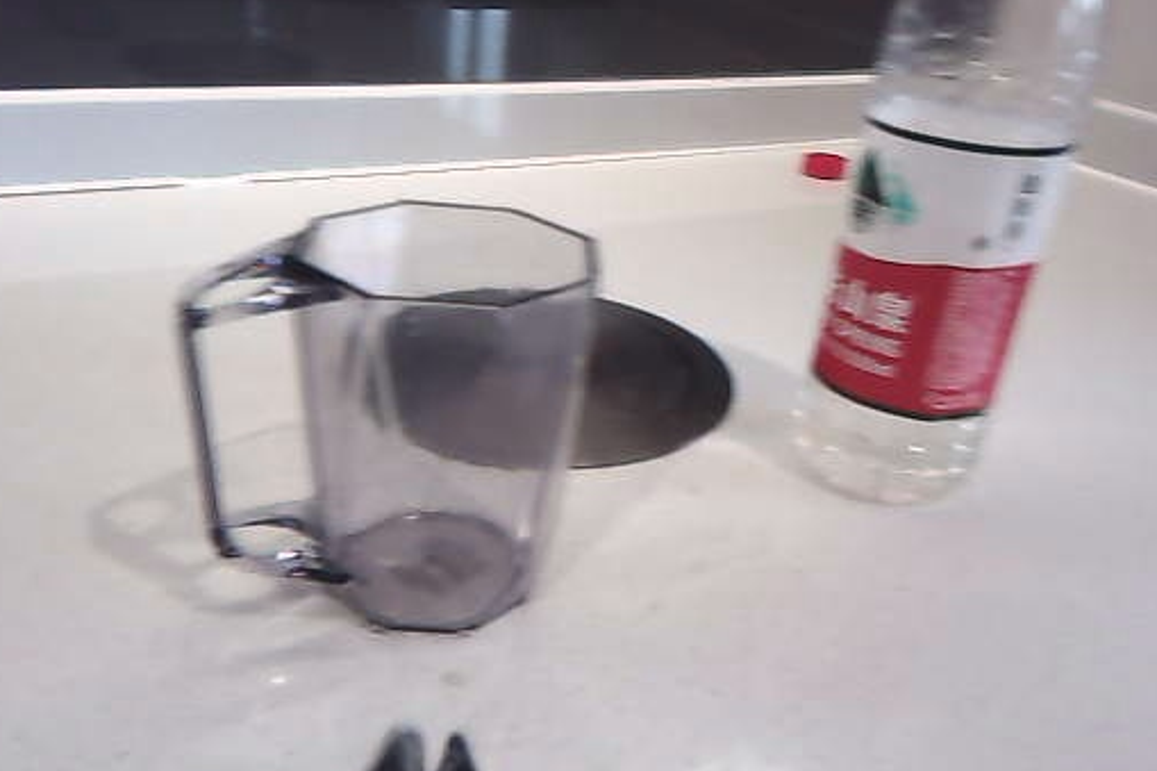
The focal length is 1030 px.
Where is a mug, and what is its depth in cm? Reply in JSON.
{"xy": [444, 314], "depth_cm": 24.0}
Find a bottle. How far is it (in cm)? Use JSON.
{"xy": [989, 57], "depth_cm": 30.0}
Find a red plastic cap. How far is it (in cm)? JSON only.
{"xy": [826, 167], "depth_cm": 77.7}
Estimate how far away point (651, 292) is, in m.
0.537
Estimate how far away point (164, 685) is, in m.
0.262
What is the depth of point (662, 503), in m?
0.355
